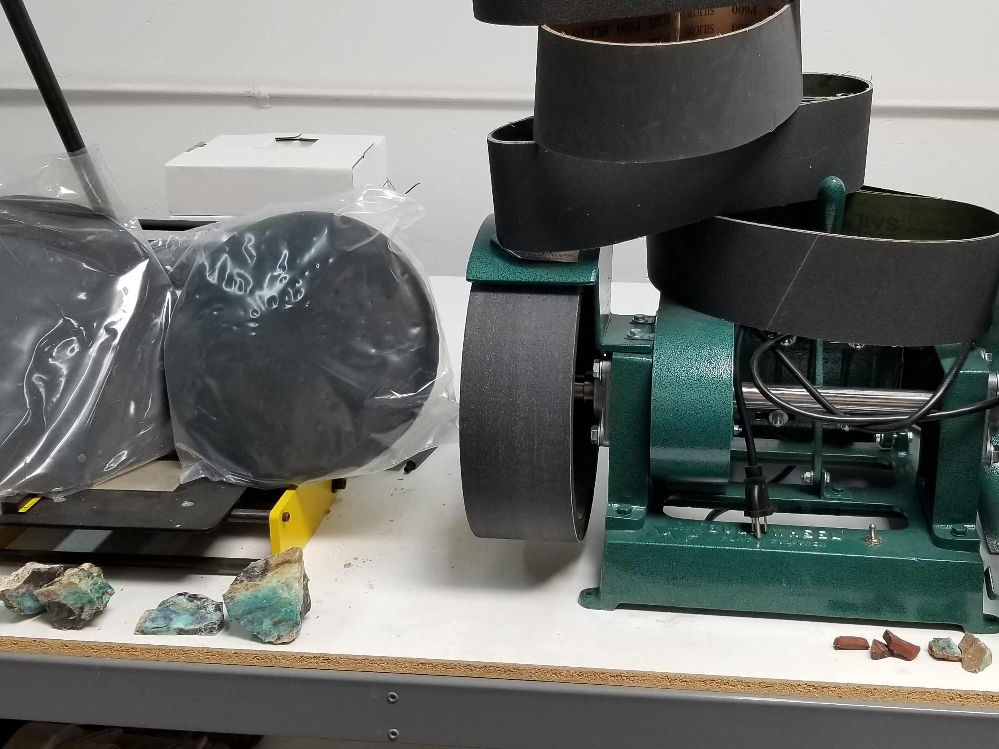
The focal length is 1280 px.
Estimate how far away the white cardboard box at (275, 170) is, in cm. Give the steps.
Edges: (164, 179), (386, 169)
Actual span ~ 31.9 cm
Span in the image = sqrt((386 - 164)**2 + (179 - 169)**2) = 222 px
Distance from the camera = focal length * actual span / span in the image = 1280 * 31.9 / 222 = 183.9 cm
